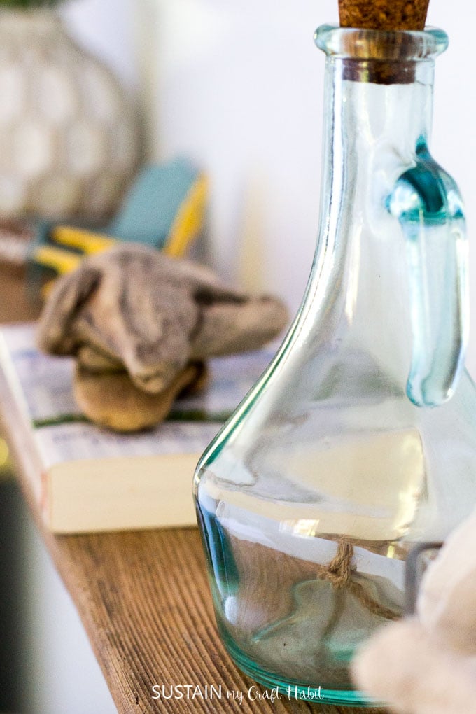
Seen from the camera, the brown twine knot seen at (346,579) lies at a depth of 517 mm.
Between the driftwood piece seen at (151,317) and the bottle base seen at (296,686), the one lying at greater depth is the driftwood piece.
